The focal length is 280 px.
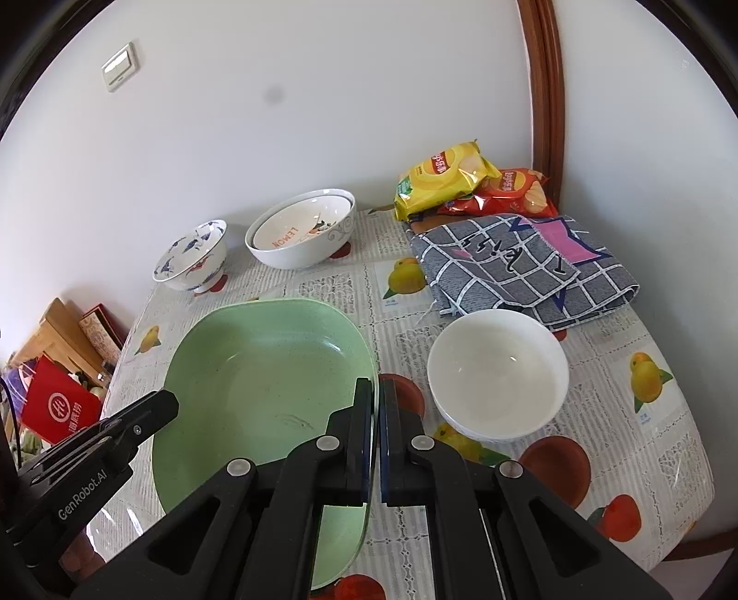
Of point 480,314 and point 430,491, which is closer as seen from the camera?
point 430,491

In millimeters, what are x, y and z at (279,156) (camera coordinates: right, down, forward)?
(-185, -305, 466)

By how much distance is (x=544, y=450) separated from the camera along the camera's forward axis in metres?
0.18

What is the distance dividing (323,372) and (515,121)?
2.067 feet

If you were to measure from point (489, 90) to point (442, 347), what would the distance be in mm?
531

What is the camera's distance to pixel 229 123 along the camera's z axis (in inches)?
15.55

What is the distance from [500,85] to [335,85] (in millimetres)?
328

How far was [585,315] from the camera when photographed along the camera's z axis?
0.877ft

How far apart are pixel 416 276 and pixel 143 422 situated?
1.141 feet

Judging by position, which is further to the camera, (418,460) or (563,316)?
(563,316)

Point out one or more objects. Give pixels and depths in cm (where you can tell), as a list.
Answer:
- red packet [55,406]
- large green plate [267,369]: 15.2 cm
- folded checked cloth [520,267]: 32.1 cm
- plain white bowl [498,373]: 25.0 cm

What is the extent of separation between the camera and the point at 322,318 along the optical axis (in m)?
0.14

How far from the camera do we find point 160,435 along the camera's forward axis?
11.8 cm

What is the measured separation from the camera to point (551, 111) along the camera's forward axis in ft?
1.28

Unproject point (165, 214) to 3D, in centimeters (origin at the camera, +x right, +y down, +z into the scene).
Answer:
(-47.5, -22.7, 48.8)

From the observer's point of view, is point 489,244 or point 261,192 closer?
point 489,244

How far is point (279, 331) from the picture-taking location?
158mm

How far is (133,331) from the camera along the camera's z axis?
0.46 meters
